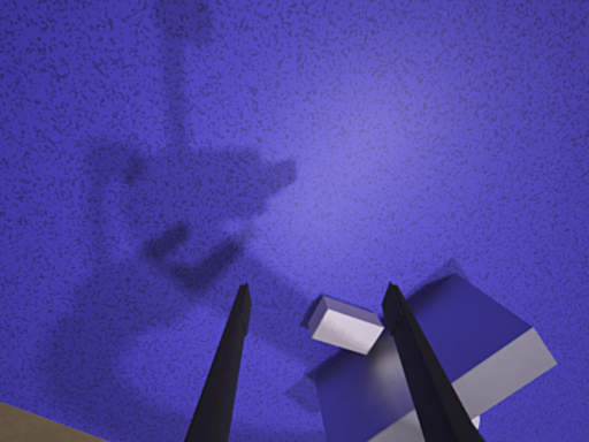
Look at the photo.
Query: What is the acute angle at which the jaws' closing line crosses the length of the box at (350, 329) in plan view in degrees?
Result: 25 deg.
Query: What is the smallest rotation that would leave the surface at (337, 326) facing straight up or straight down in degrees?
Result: 0 deg.
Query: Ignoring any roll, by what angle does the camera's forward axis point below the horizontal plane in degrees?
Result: 71 deg.
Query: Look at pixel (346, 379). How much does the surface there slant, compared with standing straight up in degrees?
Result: 0 deg.
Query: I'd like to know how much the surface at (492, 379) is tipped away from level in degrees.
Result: 0 deg.
